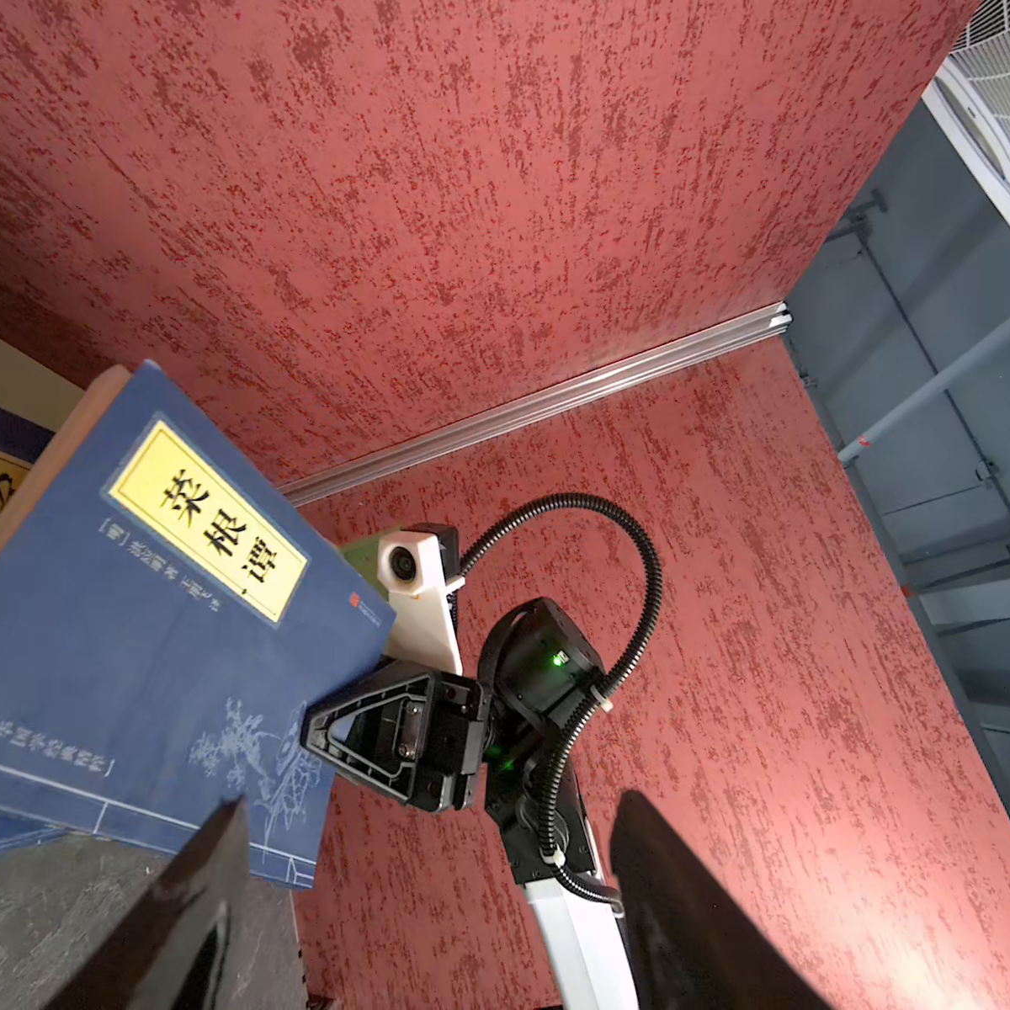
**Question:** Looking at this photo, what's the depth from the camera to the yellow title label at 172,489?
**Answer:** approximately 19.8 cm

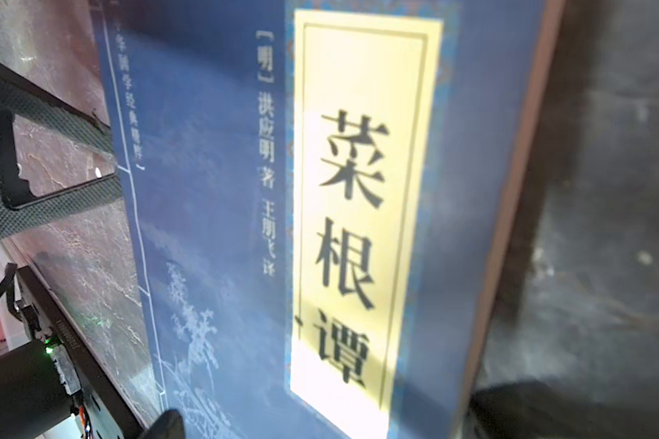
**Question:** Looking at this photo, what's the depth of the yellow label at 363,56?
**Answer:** approximately 7.4 cm

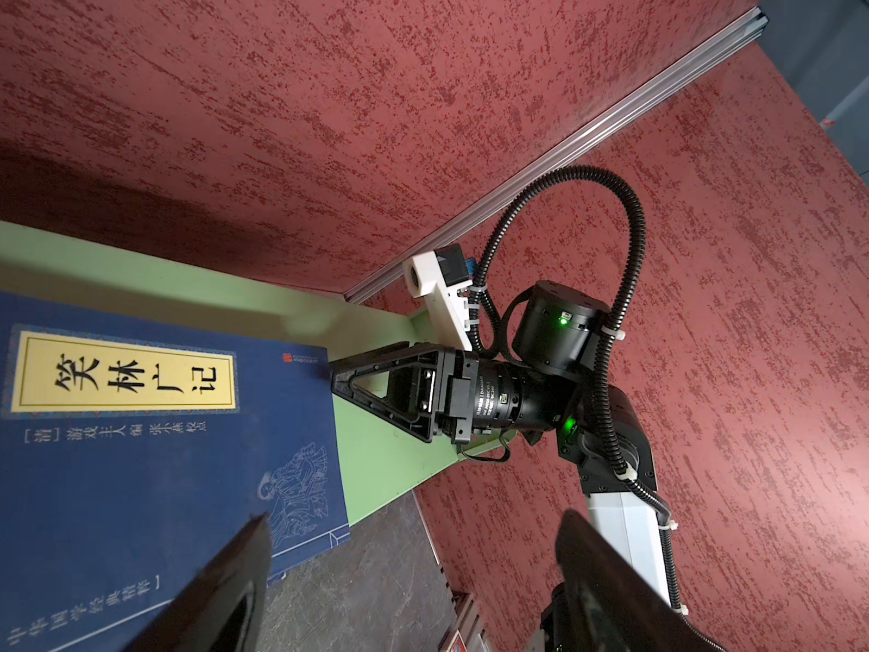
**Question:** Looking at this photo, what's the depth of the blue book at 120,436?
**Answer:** approximately 15.7 cm

